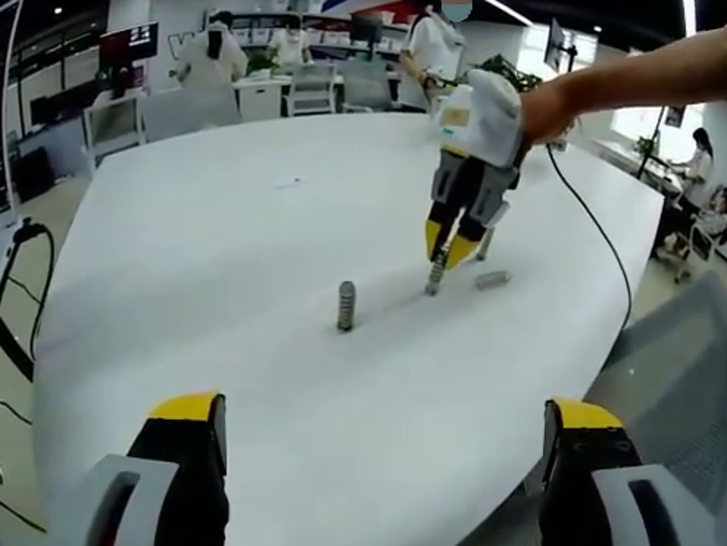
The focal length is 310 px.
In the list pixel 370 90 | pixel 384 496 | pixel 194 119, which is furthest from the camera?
pixel 370 90

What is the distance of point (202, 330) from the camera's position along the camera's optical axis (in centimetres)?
29.1

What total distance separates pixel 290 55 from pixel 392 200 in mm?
4158

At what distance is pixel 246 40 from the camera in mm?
4006

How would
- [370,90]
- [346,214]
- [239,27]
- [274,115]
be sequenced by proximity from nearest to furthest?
[346,214] < [370,90] < [274,115] < [239,27]

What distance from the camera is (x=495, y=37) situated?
15.190ft

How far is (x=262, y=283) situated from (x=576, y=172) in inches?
46.45

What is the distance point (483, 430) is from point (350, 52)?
6370 mm

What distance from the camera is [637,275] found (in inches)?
17.11

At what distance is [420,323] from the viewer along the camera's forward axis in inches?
12.85

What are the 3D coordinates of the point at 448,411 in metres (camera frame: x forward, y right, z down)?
(0.245, 0.071, 0.122)

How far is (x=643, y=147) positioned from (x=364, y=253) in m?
4.362

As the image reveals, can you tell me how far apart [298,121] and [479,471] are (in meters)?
1.145

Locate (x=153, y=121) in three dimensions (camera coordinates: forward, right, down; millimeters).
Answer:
(885, -817, -557)

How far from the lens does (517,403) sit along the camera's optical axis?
24.9 centimetres

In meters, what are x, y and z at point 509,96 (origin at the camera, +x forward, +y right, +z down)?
(0.186, 0.107, -0.132)

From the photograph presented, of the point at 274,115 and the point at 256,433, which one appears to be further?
the point at 274,115

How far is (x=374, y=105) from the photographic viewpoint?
6.955 feet

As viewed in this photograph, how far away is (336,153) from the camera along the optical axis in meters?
0.743

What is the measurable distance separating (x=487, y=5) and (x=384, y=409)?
7.364 m

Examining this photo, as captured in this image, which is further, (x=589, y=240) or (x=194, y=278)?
(x=589, y=240)

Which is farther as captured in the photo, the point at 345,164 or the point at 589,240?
the point at 345,164

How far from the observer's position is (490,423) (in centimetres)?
23.5
